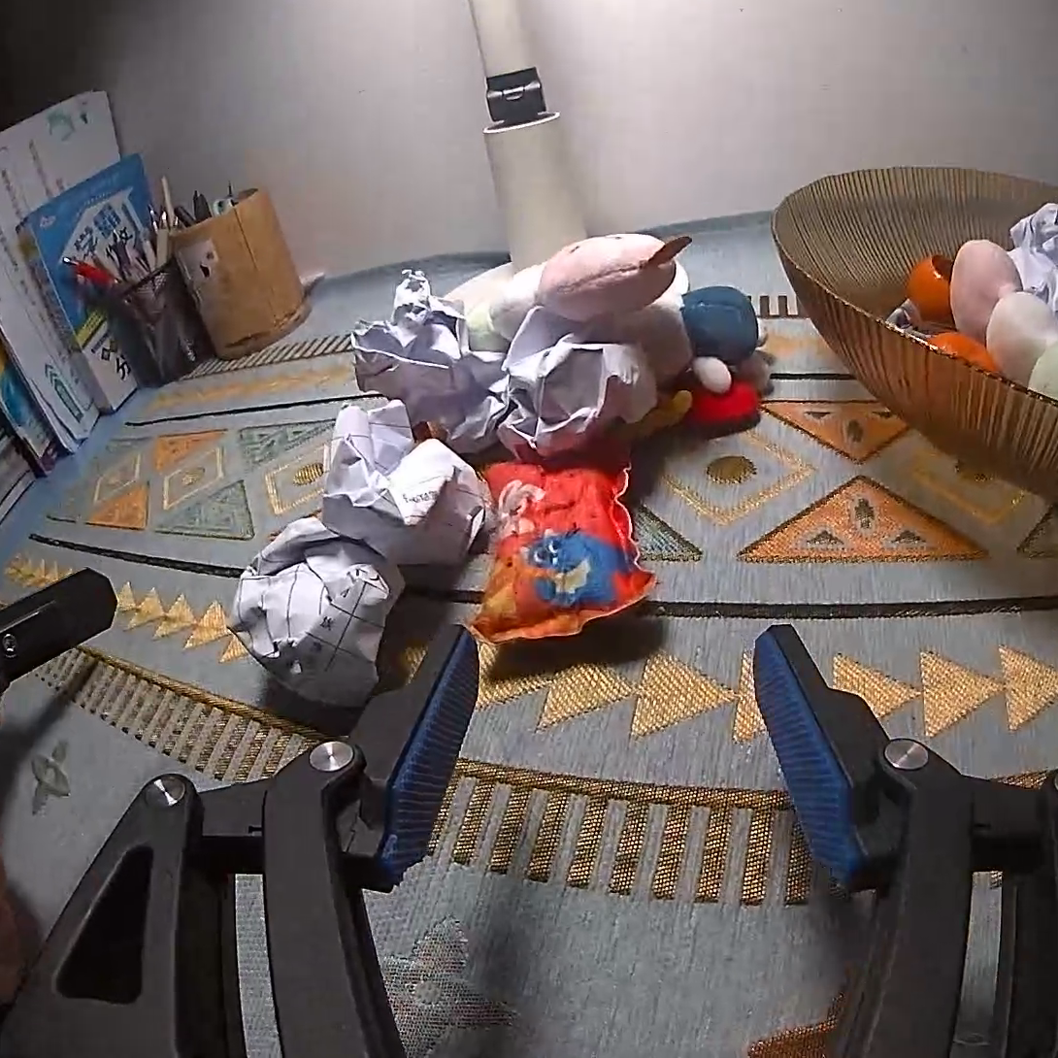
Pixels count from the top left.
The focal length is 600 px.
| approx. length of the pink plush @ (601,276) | 1.9 in |
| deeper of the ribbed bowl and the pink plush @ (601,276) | the ribbed bowl |
